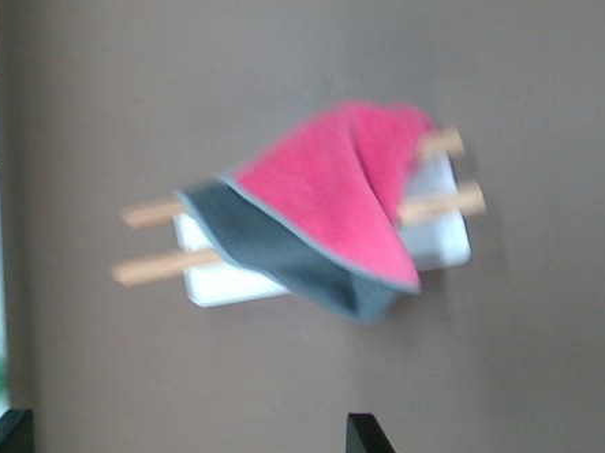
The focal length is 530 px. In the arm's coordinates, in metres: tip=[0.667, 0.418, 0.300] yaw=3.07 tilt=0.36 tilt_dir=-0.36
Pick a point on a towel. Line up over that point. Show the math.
Towel: pixel (305, 216)
Spot straight below the gripper: (333, 298)
Offset right in the image: about 0.002 m
Offset up in the image: about 0.066 m
Image right, in the arm's axes = (cos(yaw), sin(yaw)) = (cos(3.07), sin(3.07)) = (-0.997, 0.072)
Image up, in the arm's axes = (-sin(yaw), cos(yaw)) = (-0.072, -0.997)
Move = offset right * image right + offset up * image up = 0.002 * (-0.997, 0.072) + 0.066 * (-0.072, -0.997) = (-0.007, -0.066) m
Goal = tip + move = (0.667, 0.418) + (-0.007, -0.066) = (0.660, 0.352) m
Length of the move = sqrt((-0.007)^2 + (-0.066)^2) = 0.066 m
Lined up before moving (within 0.02 m)? 0.066 >= 0.02, so no
